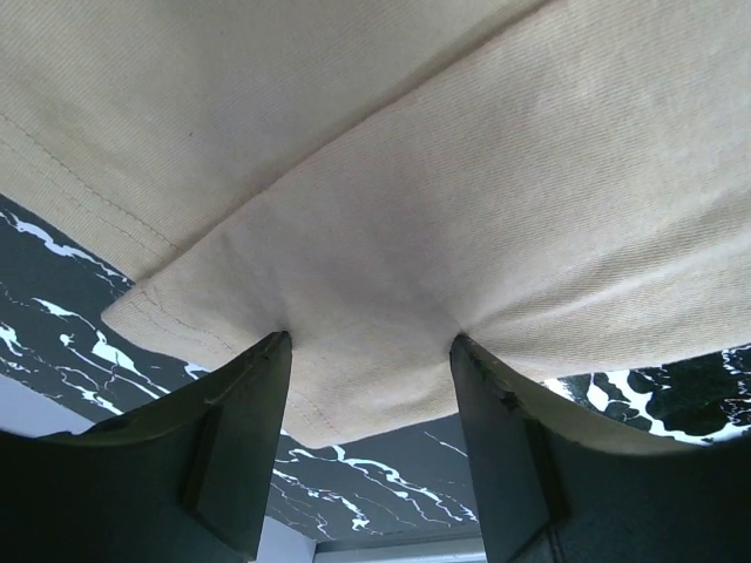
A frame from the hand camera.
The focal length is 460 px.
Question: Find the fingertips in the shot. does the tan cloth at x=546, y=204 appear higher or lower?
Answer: Higher.

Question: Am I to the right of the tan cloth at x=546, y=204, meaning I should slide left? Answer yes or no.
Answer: No.

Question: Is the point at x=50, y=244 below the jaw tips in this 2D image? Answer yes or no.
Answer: No.

